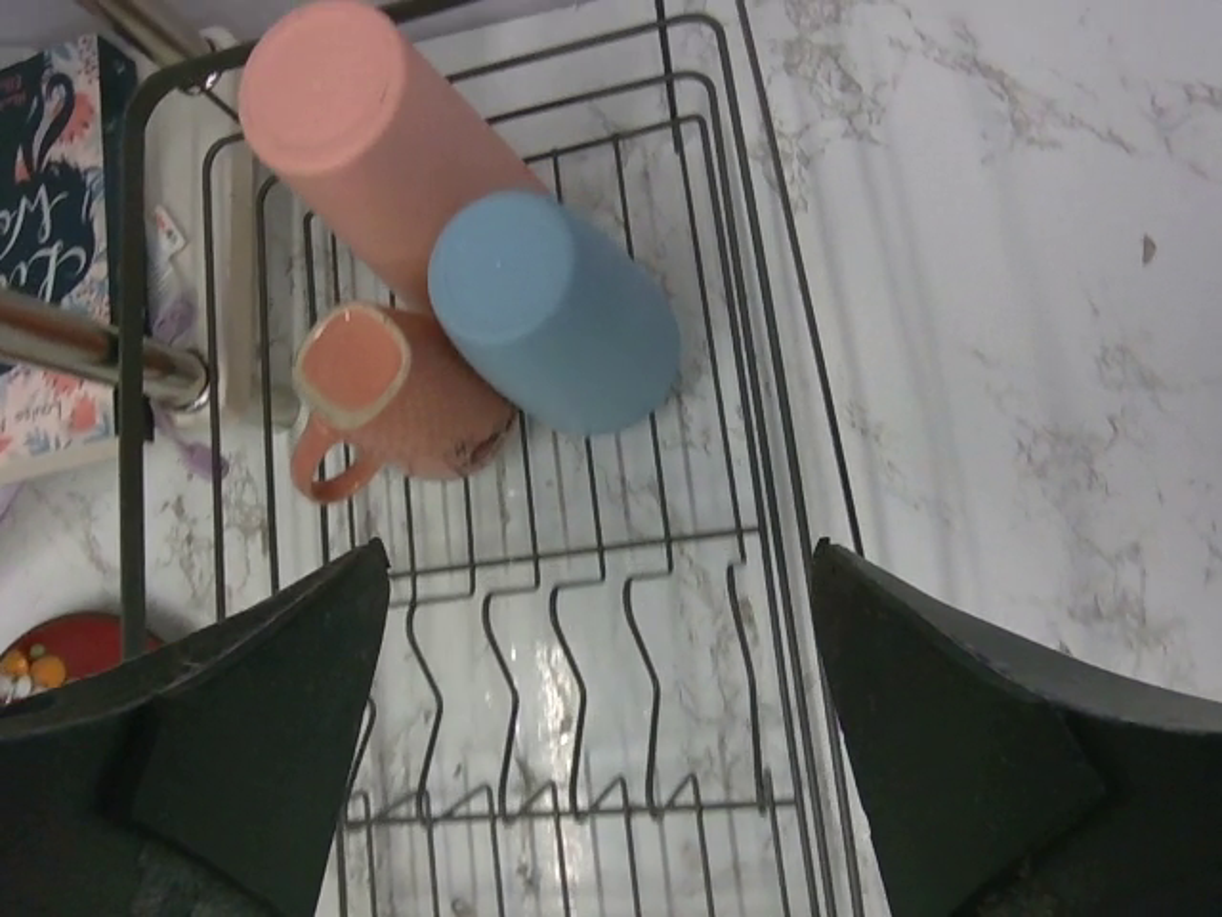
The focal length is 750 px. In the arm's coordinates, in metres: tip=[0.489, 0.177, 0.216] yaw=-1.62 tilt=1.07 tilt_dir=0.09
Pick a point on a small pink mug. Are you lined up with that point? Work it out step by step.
Small pink mug: at (388, 390)
Where the gripper would land if it went straight down: (708, 583)
Gap right in the picture ≈ -0.096 m
Gap up in the picture ≈ 0.065 m
Picture right, in the arm's axes = (cos(yaw), sin(yaw)) = (cos(-1.62), sin(-1.62)) = (-0.049, -0.999)
Picture up, in the arm's axes = (-sin(yaw), cos(yaw)) = (0.999, -0.049)
Move = gap right × picture right + gap up × picture up = -0.096 × (-0.049, -0.999) + 0.065 × (0.999, -0.049) = (0.070, 0.093) m
New position = tip + move = (0.489, 0.177) + (0.070, 0.093) = (0.559, 0.270) m
Length of the move = √(0.070² + 0.093²) = 0.116 m
Lined up (within 0.02 m)? 0.116 ≥ 0.02, so no
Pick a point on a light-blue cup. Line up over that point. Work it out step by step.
Light-blue cup: at (566, 325)
Where the gripper would land if it went straight down: (708, 583)
Gap right in the picture ≈ -0.028 m
Gap up in the picture ≈ 0.078 m
Picture right, in the arm's axes = (cos(yaw), sin(yaw)) = (cos(-1.62), sin(-1.62)) = (-0.049, -0.999)
Picture up, in the arm's axes = (-sin(yaw), cos(yaw)) = (0.999, -0.049)
Move = gap right × picture right + gap up × picture up = -0.028 × (-0.049, -0.999) + 0.078 × (0.999, -0.049) = (0.079, 0.024) m
New position = tip + move = (0.489, 0.177) + (0.079, 0.024) = (0.568, 0.201) m
Length of the move = √(0.079² + 0.024²) = 0.083 m
Lined up to begin with (within 0.02 m)? 0.083 ≥ 0.02, so no
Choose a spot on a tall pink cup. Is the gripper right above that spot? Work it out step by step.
Tall pink cup: at (346, 109)
Where the gripper would land if it went straight down: (708, 583)
Gap right in the picture ≈ -0.090 m
Gap up in the picture ≈ 0.143 m
Picture right, in the arm's axes = (cos(yaw), sin(yaw)) = (cos(-1.62), sin(-1.62)) = (-0.049, -0.999)
Picture up, in the arm's axes = (-sin(yaw), cos(yaw)) = (0.999, -0.049)
Move = gap right × picture right + gap up × picture up = -0.090 × (-0.049, -0.999) + 0.143 × (0.999, -0.049) = (0.147, 0.083) m
New position = tip + move = (0.489, 0.177) + (0.147, 0.083) = (0.636, 0.260) m
Length of the move = √(0.147² + 0.083²) = 0.169 m
Lined up (within 0.02 m)? 0.169 ≥ 0.02, so no
